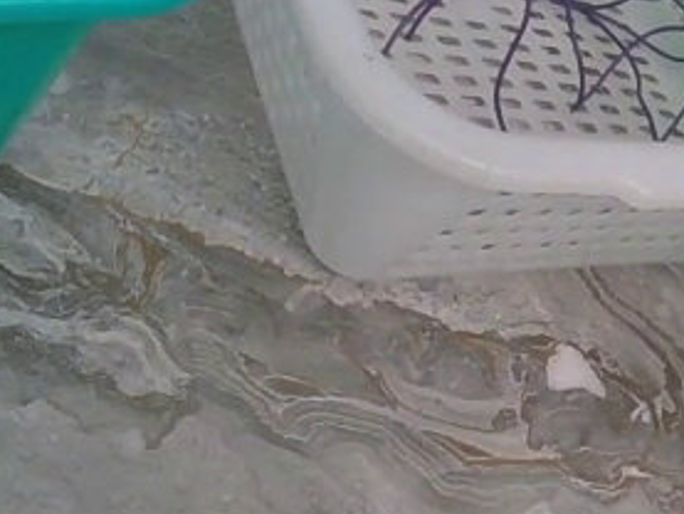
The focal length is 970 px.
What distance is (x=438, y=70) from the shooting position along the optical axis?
350 millimetres

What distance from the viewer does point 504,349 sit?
30.0 centimetres

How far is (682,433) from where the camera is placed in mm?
306

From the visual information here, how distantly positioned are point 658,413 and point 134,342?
167 millimetres

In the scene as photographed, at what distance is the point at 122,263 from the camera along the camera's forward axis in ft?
0.89

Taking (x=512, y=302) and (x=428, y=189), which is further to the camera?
(x=512, y=302)

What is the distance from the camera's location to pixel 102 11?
178 millimetres

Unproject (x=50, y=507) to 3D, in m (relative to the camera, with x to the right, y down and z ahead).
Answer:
(-0.066, 0.058, 0.228)

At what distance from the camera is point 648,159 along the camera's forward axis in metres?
0.20

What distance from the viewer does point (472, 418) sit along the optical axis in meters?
0.28

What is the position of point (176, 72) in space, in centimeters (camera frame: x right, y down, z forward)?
(-5.0, -5.6, 31.5)

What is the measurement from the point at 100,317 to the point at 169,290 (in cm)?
2.0

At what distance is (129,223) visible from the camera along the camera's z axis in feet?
0.91

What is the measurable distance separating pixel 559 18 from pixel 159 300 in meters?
0.22

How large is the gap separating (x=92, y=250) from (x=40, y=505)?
0.07 metres

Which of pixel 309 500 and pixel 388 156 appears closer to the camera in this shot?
pixel 388 156

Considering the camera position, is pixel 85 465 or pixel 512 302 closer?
pixel 85 465

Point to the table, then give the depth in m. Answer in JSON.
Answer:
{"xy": [166, 480], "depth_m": 0.240}
